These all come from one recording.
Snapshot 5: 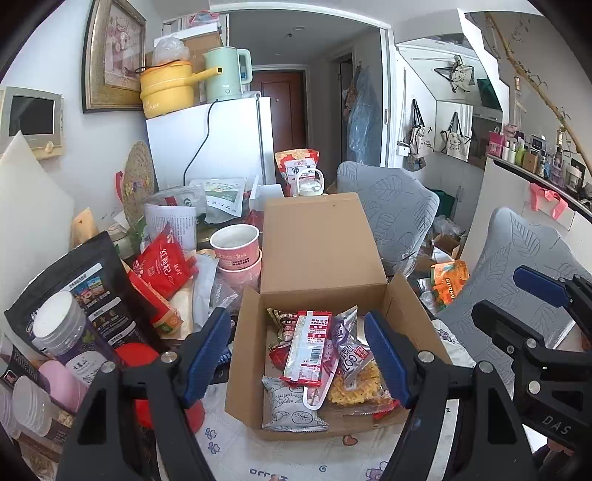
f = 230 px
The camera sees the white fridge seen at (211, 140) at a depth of 76 centimeters.
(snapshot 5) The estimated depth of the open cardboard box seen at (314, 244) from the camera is 44 centimeters.
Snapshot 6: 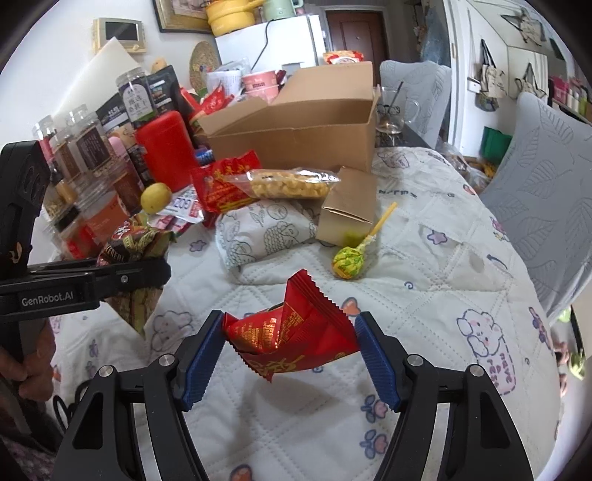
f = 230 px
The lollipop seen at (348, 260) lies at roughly 18 centimeters from the camera.
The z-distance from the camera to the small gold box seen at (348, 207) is 19 centimeters.
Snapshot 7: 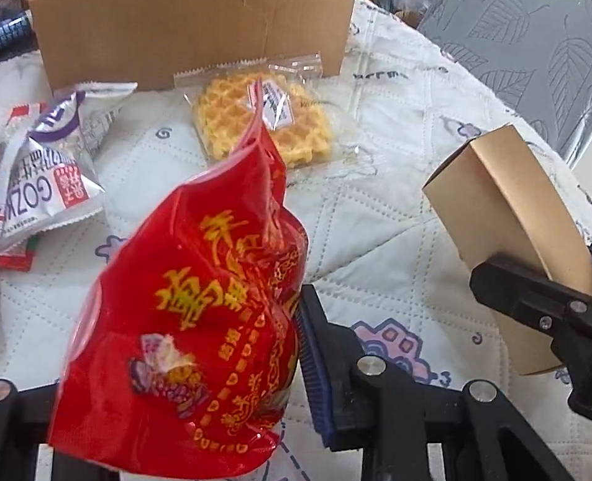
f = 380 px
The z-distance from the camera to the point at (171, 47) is 22 centimeters.
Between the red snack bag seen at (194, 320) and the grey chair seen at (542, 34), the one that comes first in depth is the red snack bag.
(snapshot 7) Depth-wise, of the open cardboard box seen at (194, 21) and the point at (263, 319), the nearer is the point at (263, 319).
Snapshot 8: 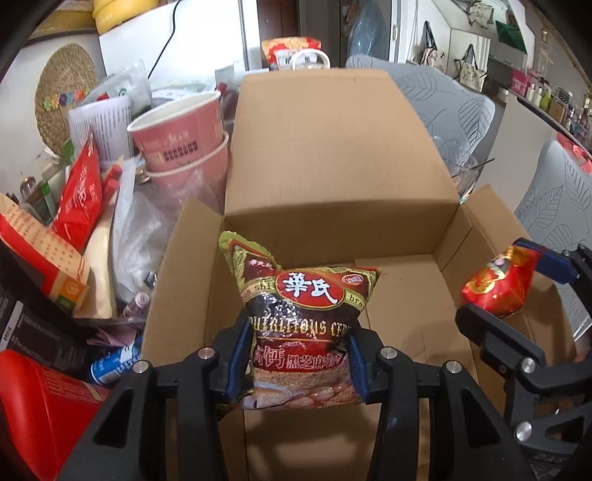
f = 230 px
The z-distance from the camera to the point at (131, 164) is 16 centimeters.
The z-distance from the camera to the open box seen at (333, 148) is 20 centimeters.
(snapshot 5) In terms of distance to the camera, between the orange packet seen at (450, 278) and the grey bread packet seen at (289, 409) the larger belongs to the orange packet.
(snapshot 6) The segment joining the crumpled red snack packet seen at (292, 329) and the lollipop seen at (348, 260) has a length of 10 centimeters.
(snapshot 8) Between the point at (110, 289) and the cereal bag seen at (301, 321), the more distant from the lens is the point at (110, 289).
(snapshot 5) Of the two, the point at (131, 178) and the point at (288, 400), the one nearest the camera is the point at (288, 400).
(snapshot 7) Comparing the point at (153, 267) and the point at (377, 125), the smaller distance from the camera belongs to the point at (153, 267).
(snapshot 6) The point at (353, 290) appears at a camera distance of 17 centimeters.
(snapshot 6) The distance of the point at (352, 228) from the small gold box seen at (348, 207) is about 2 centimeters.
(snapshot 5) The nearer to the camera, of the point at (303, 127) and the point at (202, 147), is the point at (202, 147).
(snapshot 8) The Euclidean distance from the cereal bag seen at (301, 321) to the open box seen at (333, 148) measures 18 centimeters.
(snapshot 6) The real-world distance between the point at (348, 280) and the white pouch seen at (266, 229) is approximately 8 centimeters.
